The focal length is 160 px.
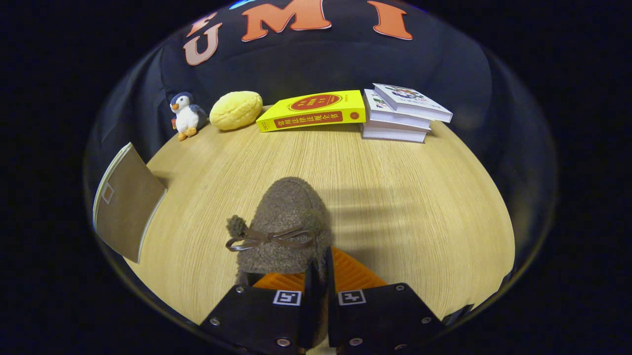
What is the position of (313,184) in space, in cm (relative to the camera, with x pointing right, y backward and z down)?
(-1.1, -25.3, 0.0)

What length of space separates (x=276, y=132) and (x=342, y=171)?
0.218 m

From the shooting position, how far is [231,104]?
348mm

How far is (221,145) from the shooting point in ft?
1.194

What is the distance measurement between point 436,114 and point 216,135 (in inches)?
23.84

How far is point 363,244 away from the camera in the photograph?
179 mm

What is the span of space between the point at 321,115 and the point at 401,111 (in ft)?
0.569

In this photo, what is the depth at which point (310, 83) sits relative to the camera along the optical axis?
501mm

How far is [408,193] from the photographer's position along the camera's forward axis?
22.7cm

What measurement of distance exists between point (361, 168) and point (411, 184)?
9.2 cm

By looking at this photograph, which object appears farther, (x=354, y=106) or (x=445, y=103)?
(x=445, y=103)

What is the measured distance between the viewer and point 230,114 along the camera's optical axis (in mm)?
359

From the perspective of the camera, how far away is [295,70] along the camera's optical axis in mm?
459

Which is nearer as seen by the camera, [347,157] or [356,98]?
[347,157]

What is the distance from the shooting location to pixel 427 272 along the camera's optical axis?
0.137m

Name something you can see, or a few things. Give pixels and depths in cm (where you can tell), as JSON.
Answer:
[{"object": "toy penguin", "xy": [186, 116]}, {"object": "wooden table", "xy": [395, 197], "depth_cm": 22.4}, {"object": "shoe", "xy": [284, 227], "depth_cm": 13.3}]

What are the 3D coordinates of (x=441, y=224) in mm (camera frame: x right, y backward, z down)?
(176, -183, 67)

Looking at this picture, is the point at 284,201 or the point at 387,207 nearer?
the point at 284,201
